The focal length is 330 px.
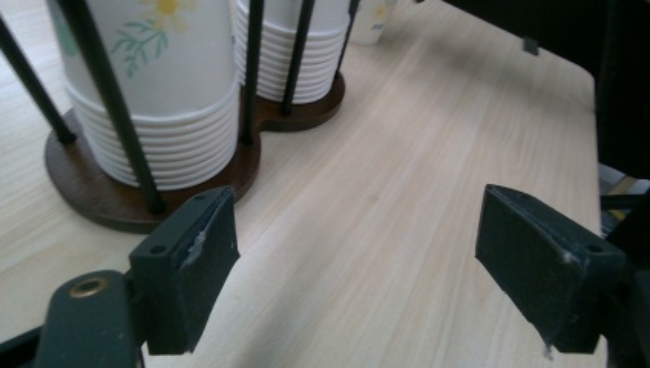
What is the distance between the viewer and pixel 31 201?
0.156m

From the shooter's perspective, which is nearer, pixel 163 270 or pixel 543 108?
pixel 163 270

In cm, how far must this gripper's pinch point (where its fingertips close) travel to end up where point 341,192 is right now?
9.3

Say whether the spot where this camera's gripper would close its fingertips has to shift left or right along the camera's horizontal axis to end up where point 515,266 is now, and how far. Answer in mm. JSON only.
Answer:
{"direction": "right", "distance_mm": 36}

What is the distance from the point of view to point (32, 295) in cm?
13.3

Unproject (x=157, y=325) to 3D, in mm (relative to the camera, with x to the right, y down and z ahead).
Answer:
(-34, 29, 66)

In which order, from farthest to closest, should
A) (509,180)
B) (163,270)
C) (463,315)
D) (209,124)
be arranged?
(509,180) > (463,315) > (209,124) > (163,270)

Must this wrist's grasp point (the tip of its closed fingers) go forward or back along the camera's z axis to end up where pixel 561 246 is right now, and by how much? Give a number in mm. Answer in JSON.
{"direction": "back", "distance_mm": 47}

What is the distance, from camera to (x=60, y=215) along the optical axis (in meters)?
0.155

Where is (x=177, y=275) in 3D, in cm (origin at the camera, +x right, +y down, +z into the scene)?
(-2.8, 1.8, 6.4)

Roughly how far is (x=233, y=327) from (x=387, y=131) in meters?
0.176

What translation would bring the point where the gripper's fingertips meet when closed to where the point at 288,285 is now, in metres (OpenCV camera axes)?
(-0.028, 0.043, 0.048)

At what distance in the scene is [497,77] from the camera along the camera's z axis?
36.8 centimetres

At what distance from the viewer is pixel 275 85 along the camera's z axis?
214 mm

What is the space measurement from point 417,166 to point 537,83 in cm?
25.3

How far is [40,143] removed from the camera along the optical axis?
0.176 m

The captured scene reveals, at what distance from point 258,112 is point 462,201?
15.0 centimetres

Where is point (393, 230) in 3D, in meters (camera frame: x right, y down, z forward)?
(0.041, 0.028, 0.197)

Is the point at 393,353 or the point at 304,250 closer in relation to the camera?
the point at 393,353

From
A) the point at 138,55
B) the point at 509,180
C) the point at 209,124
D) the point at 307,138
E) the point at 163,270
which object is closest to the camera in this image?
the point at 163,270

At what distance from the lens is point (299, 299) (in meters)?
0.158

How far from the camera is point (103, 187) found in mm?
158

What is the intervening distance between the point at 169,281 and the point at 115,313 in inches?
0.42

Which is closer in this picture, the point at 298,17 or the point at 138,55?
the point at 138,55

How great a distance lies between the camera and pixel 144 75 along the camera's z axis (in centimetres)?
11.7

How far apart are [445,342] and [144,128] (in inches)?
6.59

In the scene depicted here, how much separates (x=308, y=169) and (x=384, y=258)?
7.2cm
